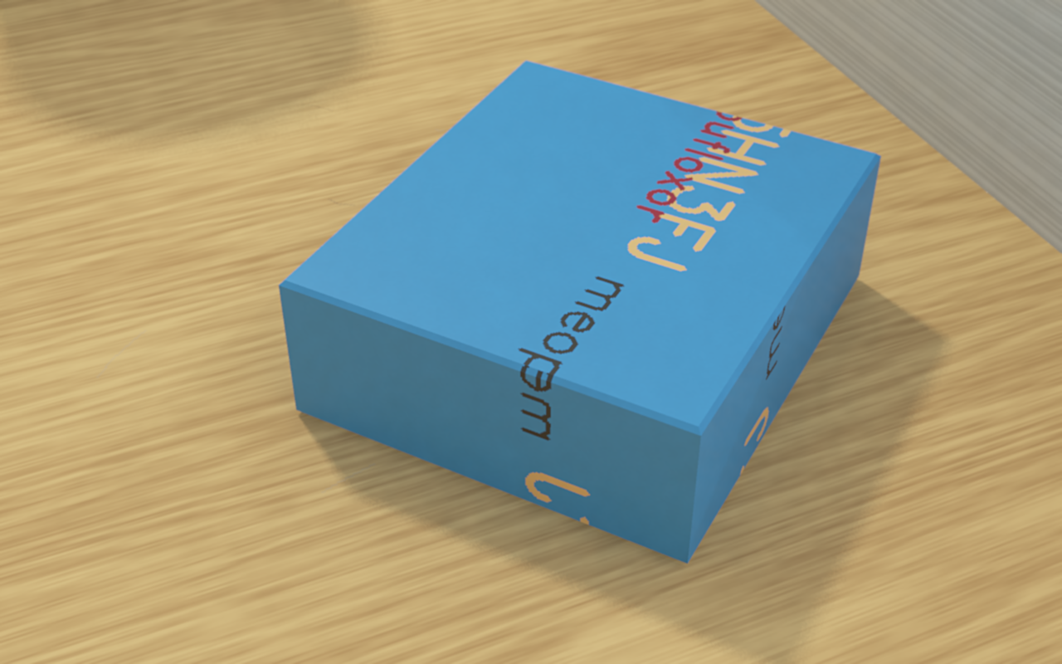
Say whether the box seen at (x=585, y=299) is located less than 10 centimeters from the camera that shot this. No
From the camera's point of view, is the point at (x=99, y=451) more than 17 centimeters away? Yes
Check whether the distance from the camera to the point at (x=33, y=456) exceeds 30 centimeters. No
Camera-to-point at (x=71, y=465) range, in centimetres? 24.0
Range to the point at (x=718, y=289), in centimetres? 22.9
